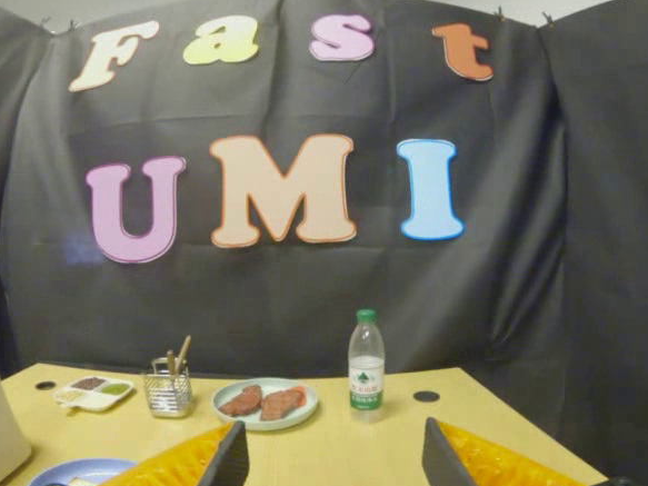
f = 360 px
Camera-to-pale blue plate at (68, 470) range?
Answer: About 12.5 inches.
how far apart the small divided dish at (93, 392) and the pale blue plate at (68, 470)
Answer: About 13.6 inches.
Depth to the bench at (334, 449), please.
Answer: About 19.5 inches.
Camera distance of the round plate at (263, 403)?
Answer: About 25.1 inches.
